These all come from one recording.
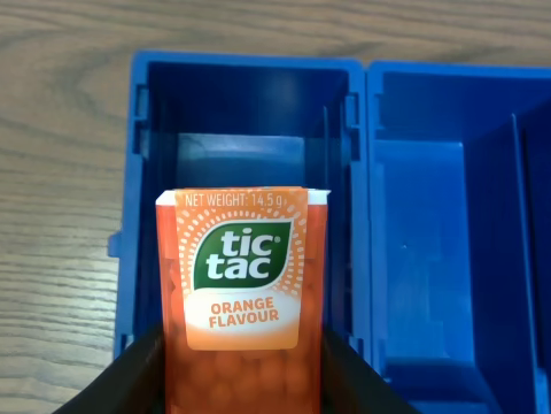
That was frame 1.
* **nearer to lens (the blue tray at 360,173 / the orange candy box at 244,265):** orange candy box
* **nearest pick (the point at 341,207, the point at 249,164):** point at 341,207
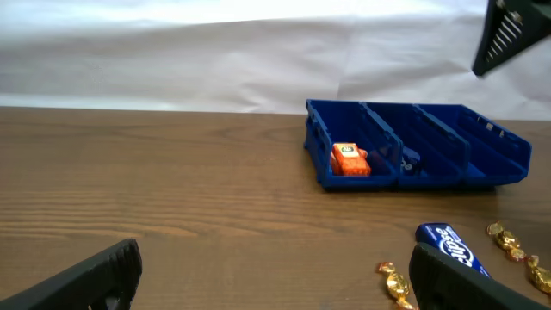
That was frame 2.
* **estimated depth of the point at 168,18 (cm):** 51.0
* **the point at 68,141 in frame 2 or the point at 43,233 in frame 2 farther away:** point at 68,141 in frame 2
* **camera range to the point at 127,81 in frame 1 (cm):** 23.5
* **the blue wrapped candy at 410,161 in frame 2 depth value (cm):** 43.0
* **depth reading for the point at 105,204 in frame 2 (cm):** 35.0
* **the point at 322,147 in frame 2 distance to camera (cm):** 40.4
